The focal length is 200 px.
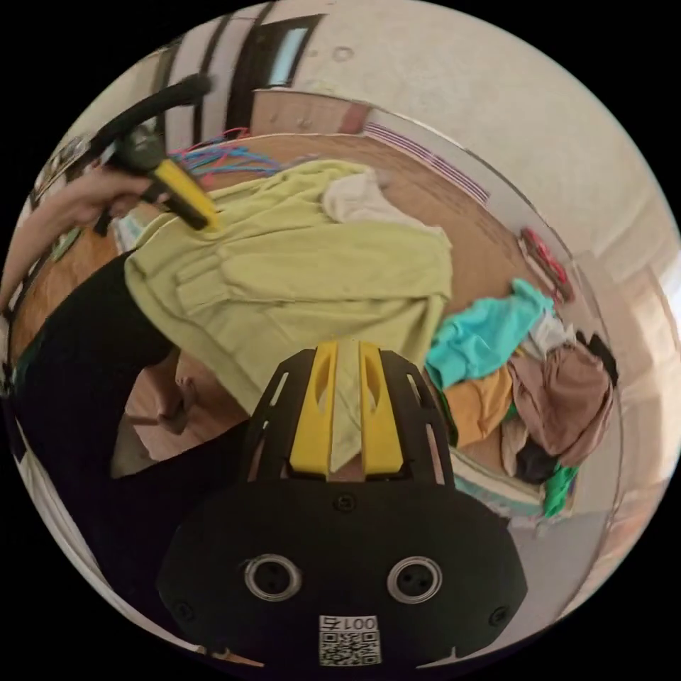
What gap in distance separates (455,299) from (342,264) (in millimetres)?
325

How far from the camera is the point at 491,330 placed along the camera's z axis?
39.9 cm

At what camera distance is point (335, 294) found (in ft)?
0.99

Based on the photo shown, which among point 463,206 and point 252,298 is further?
point 463,206

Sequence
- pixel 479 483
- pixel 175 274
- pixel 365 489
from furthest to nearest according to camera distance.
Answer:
1. pixel 479 483
2. pixel 175 274
3. pixel 365 489

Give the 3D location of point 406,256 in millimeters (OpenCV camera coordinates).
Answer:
(139, -194, 398)

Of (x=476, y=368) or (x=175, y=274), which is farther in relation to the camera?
(x=476, y=368)

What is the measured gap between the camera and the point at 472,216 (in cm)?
98.6

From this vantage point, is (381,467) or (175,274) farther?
(175,274)

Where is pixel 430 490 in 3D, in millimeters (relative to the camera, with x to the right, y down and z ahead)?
(26, 42, 46)

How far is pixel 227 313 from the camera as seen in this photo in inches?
9.84

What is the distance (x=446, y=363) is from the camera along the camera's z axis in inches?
12.74

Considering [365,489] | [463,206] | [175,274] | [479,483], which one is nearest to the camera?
[365,489]

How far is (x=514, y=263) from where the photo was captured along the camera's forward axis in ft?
2.98

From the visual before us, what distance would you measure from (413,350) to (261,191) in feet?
1.56

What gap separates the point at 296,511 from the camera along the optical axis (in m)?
0.04

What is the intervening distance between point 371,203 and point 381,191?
28.0cm

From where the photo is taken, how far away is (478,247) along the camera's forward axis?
0.74 metres

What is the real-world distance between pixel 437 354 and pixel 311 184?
0.49 m

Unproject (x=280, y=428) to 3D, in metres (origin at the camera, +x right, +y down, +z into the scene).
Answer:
(-0.023, 0.031, 0.069)

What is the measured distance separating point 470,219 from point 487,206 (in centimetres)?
95.2

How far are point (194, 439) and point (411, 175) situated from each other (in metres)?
1.83

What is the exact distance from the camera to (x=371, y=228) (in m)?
0.39
